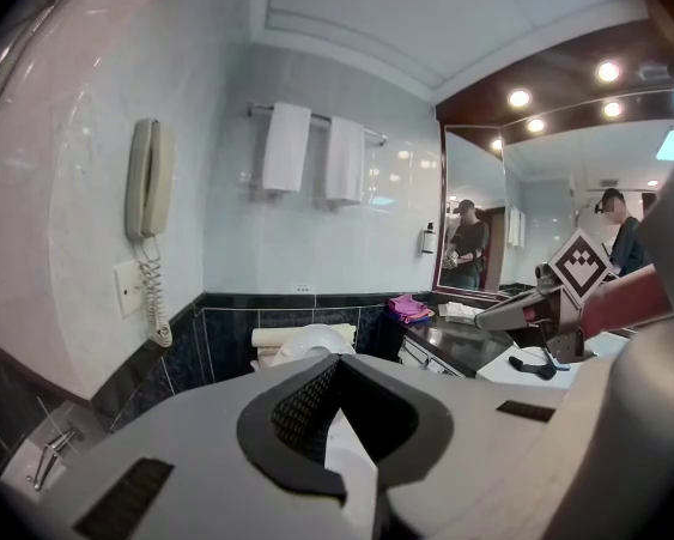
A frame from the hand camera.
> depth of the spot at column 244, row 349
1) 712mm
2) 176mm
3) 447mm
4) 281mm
1
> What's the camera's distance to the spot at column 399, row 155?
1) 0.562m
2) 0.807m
2
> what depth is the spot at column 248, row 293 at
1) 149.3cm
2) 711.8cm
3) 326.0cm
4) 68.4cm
4
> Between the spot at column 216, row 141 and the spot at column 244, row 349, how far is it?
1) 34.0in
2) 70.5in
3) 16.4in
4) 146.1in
1
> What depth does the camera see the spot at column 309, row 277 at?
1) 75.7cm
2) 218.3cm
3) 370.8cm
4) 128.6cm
1
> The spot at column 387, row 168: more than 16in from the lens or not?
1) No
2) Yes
2
